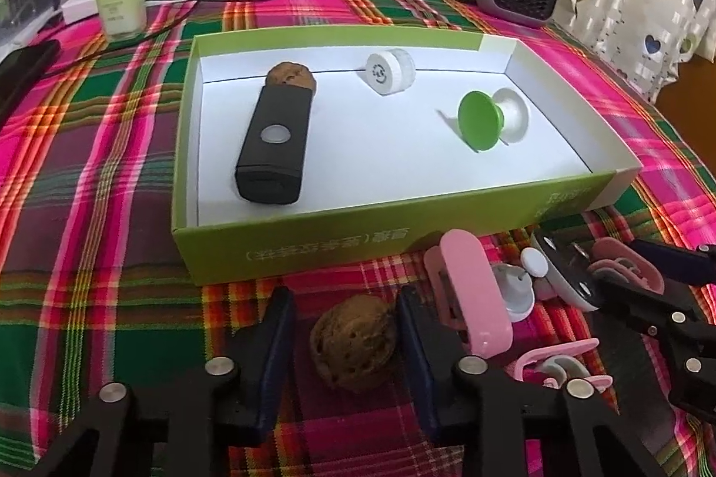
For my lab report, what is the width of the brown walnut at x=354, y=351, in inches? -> 1.0
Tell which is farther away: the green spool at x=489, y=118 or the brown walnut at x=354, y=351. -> green spool
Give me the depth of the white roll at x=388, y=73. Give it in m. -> 0.202
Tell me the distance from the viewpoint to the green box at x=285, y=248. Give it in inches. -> 4.6
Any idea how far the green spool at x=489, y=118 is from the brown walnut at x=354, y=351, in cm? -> 13.9
